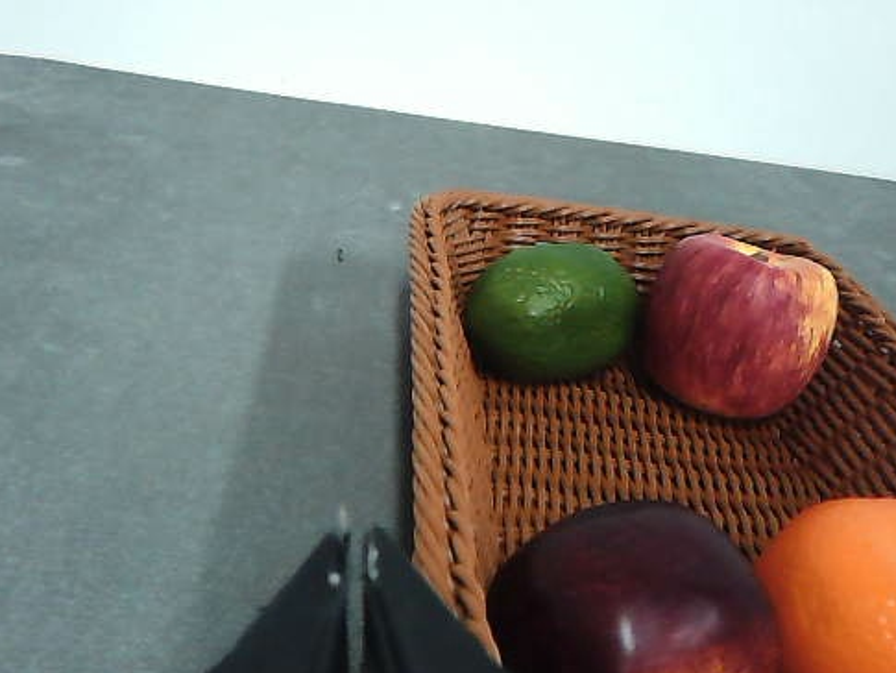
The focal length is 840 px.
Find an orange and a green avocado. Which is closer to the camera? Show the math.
Orange: pixel (856, 625), depth ≈ 20.3 cm
Green avocado: pixel (553, 307), depth ≈ 33.4 cm
Compare the depths: 20.3 < 33.4
Closer: orange
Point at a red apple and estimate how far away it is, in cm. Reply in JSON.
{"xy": [741, 324], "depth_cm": 32.4}
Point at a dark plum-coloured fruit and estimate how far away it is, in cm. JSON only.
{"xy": [640, 622], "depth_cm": 19.0}
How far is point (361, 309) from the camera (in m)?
0.425
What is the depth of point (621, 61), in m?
0.694
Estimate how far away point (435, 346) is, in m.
0.284
